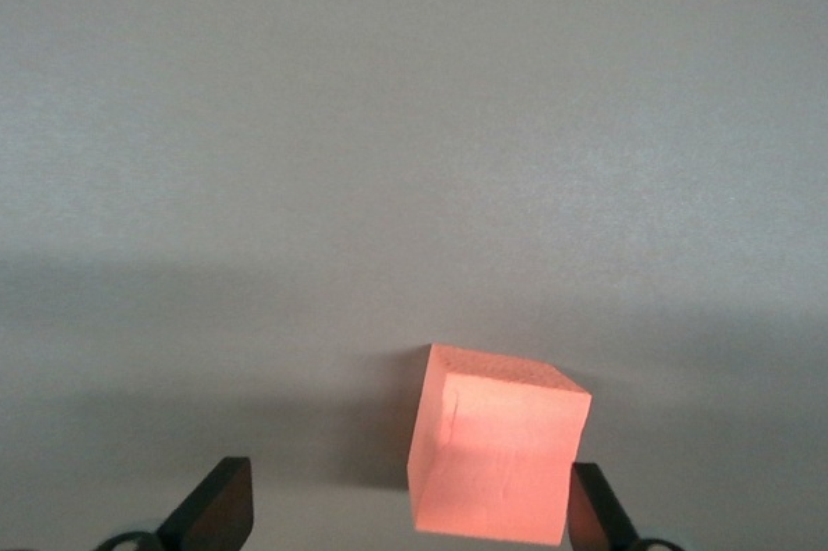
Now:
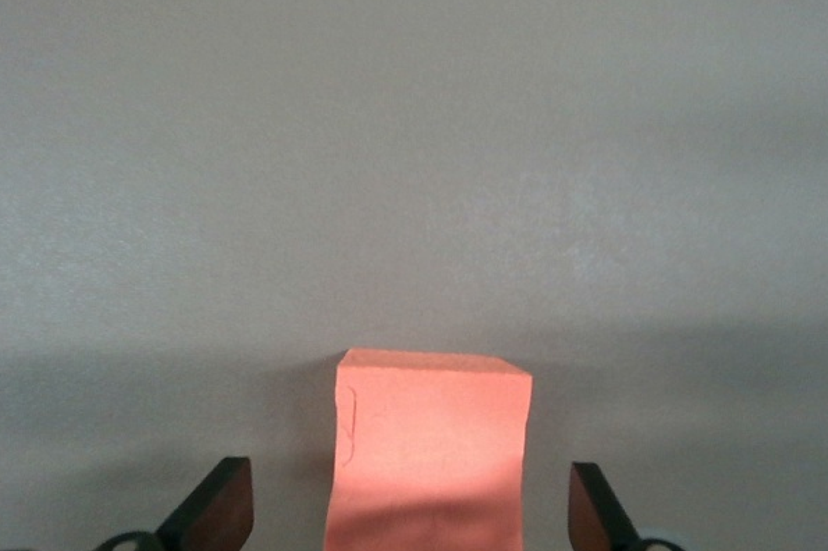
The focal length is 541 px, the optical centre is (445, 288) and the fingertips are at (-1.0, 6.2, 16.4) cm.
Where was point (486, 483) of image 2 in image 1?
[546, 474]
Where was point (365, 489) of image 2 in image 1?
[457, 467]
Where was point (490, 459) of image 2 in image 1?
[551, 455]
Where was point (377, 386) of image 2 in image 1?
[475, 391]
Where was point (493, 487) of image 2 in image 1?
[550, 478]
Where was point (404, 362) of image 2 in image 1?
[485, 366]
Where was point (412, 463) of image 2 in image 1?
[493, 451]
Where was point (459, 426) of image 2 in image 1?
[532, 427]
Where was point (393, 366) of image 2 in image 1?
[486, 375]
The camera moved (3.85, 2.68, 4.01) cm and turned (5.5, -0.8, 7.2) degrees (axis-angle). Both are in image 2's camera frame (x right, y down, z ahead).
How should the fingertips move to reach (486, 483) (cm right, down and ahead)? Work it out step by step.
Same point in image 1: (546, 474)
Lens distortion: small
Without the rotation = (546, 474) rotated by (-5.5, 0.8, -7.2) degrees = (585, 519)
Disparity in x = 585 - 486 = 99 px
Pixels from centre = 585 - 445 = 140 px
Depth = (focal length · move right - pixels from centre · move ahead) / disparity = (541 · 3.85 - 140 · 4.01) / 99 = (2082.85 - 561.4) / 99 = 1521.45 / 99 = 15.4 cm
Right of the camera = (x - centre x) · depth / focal length = (486 - 445) · 15.4 / 541 = 1.2 cm
Down from the camera = (y - centre y) · depth / focal length = (483 - 288) · 15.4 / 541 = 5.6 cm
Offset = (right, down, depth) - fingertips = (1.2, 5.6, 15.4) - (-1.0, 6.2, 16.4) = (2.2, -0.6, -1.0) cm
Between the fingers? maybe
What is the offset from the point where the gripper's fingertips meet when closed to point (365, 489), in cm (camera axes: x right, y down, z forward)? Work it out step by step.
Same point in image 1: (457, 467)
Lens distortion: small
Without the rotation = (457, 467) rotated by (-5.5, 0.8, -7.2) degrees = (492, 523)
Disparity in x = 492 - 365 = 127 px
Pixels from centre = 492 - 445 = 47 px
Depth = (focal length · move right - pixels from centre · move ahead) / disparity = (541 · 3.85 - 47 · 4.01) / 127 = (2082.85 - 188.47) / 127 = 1894.38 / 127 = 14.9 cm
Right of the camera = (x - centre x) · depth / focal length = (365 - 445) · 14.9 / 541 = -2.2 cm
Down from the camera = (y - centre y) · depth / focal length = (489 - 288) · 14.9 / 541 = 5.5 cm
Offset = (right, down, depth) - fingertips = (-2.2, 5.5, 14.9) - (-1.0, 6.2, 16.4) = (-1.2, -0.7, -1.5) cm
Between the fingers? yes
